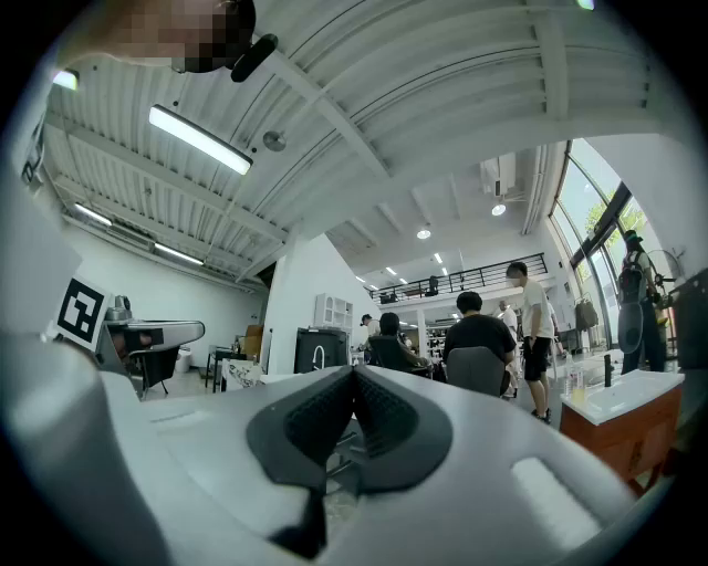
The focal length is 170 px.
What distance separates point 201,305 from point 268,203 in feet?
11.85

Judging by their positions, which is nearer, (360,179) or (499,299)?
(360,179)

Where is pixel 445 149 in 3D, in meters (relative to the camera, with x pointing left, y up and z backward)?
(-0.823, 1.201, -1.153)

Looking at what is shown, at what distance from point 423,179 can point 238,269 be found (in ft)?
14.98

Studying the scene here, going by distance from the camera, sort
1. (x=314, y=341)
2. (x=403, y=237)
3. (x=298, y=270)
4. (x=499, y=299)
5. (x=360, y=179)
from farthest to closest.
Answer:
1. (x=403, y=237)
2. (x=499, y=299)
3. (x=298, y=270)
4. (x=314, y=341)
5. (x=360, y=179)

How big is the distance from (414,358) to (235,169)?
2.48 meters

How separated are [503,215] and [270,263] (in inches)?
290.35

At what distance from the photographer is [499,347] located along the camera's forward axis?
0.86 m

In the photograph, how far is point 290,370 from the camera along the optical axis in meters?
1.75

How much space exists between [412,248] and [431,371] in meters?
5.69

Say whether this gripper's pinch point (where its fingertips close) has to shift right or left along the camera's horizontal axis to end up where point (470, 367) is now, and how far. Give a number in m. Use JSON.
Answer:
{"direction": "right", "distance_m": 0.800}

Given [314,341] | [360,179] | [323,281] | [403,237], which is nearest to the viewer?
[360,179]

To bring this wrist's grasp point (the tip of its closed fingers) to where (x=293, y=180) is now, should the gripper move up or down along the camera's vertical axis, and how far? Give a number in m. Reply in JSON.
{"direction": "up", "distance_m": 1.222}

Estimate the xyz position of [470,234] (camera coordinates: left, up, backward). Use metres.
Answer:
(-4.198, 1.718, -5.159)

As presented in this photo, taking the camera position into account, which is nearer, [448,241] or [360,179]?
[360,179]

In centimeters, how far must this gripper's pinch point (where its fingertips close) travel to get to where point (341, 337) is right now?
193.8

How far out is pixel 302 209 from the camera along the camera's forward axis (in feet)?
6.93

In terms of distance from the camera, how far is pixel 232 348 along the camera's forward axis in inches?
101.12

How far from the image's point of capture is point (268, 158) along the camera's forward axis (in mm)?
1380

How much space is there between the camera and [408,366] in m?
1.42

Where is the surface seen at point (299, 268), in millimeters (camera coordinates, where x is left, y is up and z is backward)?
(752, 198, -2211)

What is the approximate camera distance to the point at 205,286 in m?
3.62

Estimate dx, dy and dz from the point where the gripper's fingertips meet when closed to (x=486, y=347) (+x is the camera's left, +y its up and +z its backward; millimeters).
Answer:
(-880, -378, -782)

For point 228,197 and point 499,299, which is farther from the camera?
point 499,299

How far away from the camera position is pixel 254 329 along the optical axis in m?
2.44

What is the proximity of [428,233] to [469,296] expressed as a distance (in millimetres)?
5313

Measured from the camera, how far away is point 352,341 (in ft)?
12.70
